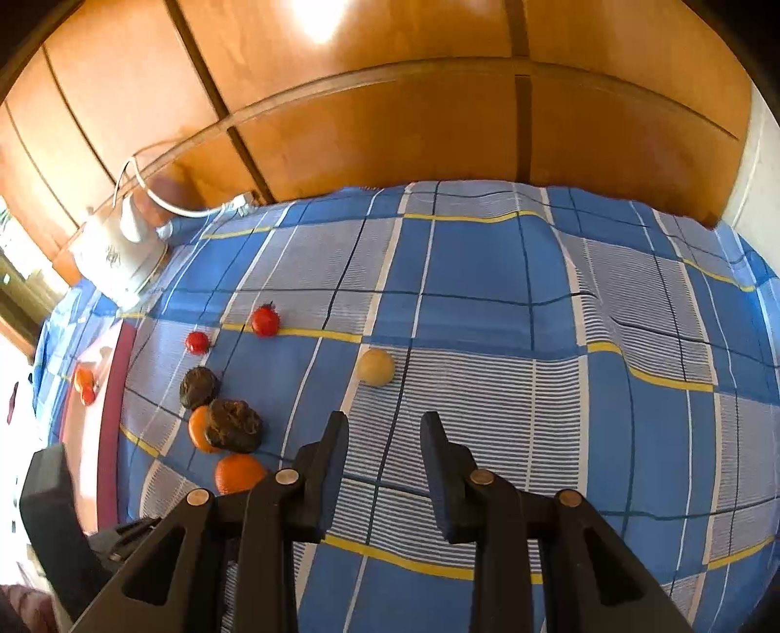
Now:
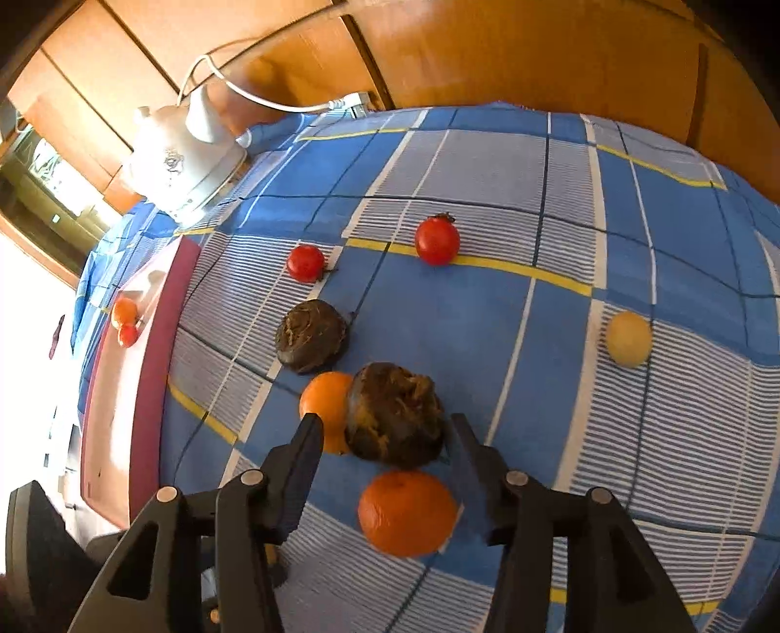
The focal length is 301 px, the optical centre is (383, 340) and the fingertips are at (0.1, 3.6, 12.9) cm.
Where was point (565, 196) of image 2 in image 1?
[360, 270]
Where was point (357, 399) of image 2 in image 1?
[209, 416]
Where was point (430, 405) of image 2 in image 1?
[248, 417]
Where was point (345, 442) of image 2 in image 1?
[209, 442]
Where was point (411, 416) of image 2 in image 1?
[231, 422]
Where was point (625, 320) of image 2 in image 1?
[369, 356]
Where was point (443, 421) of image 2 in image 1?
[261, 428]
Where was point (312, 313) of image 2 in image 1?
[196, 374]
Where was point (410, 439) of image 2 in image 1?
[237, 434]
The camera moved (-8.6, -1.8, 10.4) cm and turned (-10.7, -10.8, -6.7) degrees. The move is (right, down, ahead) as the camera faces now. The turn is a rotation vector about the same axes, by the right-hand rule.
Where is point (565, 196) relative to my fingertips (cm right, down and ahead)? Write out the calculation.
In image 1: (360, 270)
Lens distortion: too large to triangulate
Depth by eye ≈ 16.3 cm
Right of the camera ≈ 12.7 cm
Down from the camera ≈ -10.0 cm
From the fingertips = (right, down, depth) - fingertips = (12.7, -10.0, 16.3) - (0.1, 3.6, 12.9) = (12.6, -13.6, 3.4) cm
Is that point where the fingertips would close? no
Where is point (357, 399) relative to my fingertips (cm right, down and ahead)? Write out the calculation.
In image 1: (209, 416)
Lens distortion: too large to triangulate
Depth by eye ≈ 11.7 cm
Right of the camera = (x - centre x) × depth / focal length = (357 - 383) × 11.7 / 301 = -1.0 cm
Down from the camera = (y - centre y) × depth / focal length = (399 - 340) × 11.7 / 301 = 2.3 cm
From the fingertips = (right, down, depth) - fingertips = (-1.0, 2.3, 11.7) - (0.1, 3.6, 12.9) = (-1.1, -1.3, -1.2) cm
Is that point where the fingertips would close? maybe
